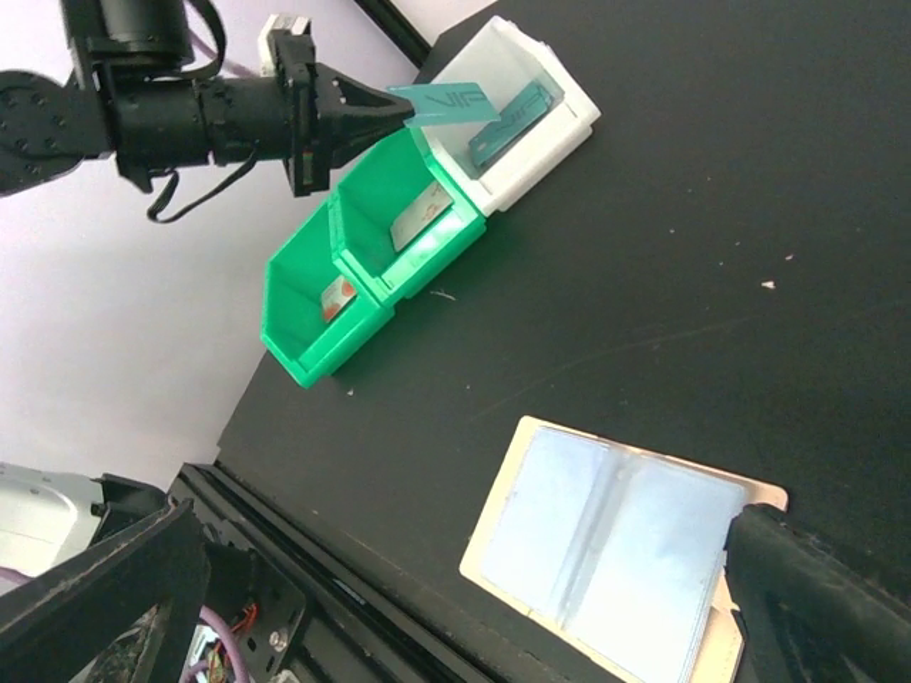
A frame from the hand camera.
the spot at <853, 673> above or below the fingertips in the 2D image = below
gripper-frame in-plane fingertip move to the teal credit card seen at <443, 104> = 1.6 centimeters to the left; 4.9 centimeters up
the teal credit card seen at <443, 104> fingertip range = 42.6 centimeters
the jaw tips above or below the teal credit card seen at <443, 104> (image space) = below
